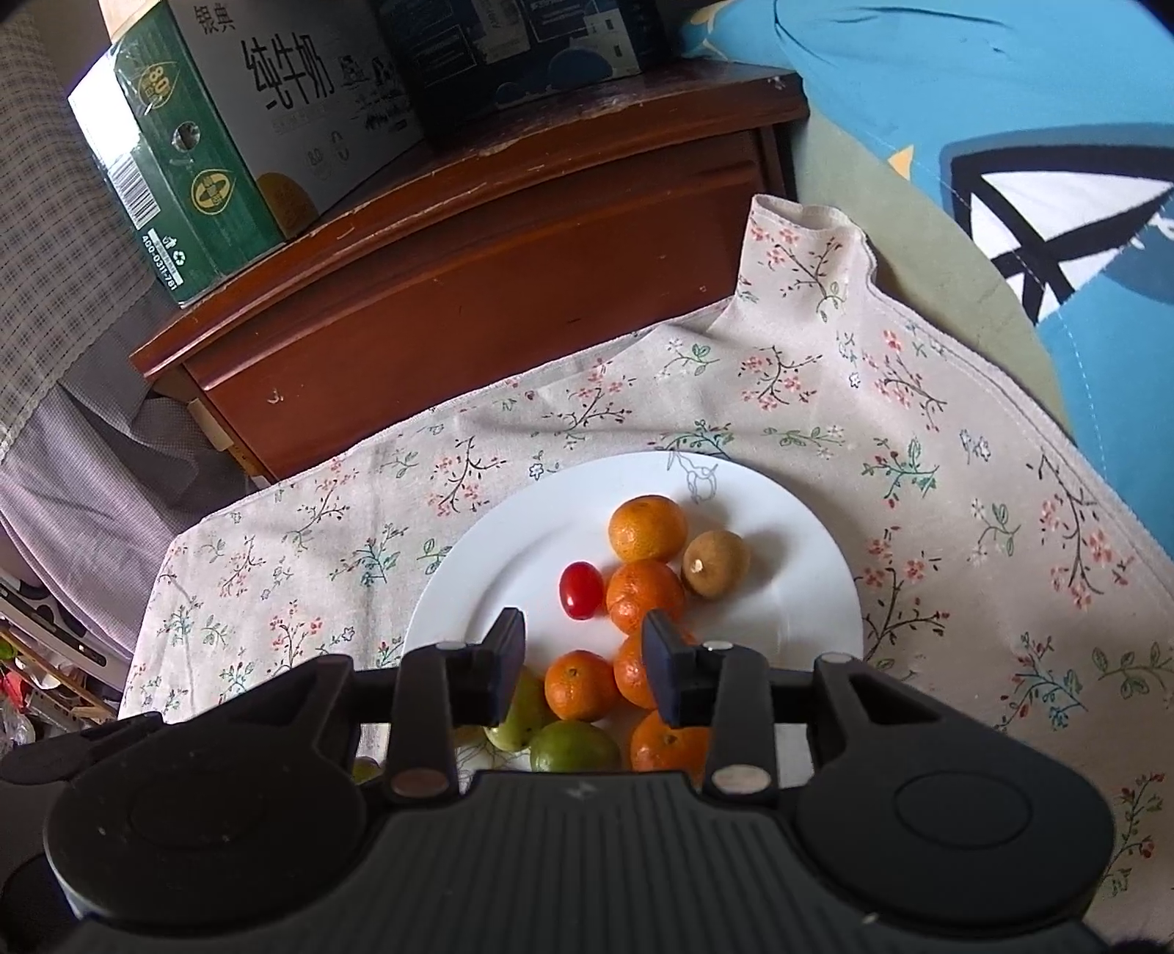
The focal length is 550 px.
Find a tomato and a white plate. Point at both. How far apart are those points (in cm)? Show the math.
Tomato: pixel (580, 584), depth ≈ 23.6 cm
White plate: pixel (797, 607), depth ≈ 20.8 cm
Gap in the image plane ≈ 8.9 cm
Depth gap = 23.6 - 20.8 = 2.8 cm
Distance = √(gap in the image plane² + depth gap²) = √(8.9² + 2.8²) = 9.3 cm
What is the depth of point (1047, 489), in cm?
13.7
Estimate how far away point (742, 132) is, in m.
0.258
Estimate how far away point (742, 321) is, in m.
0.336
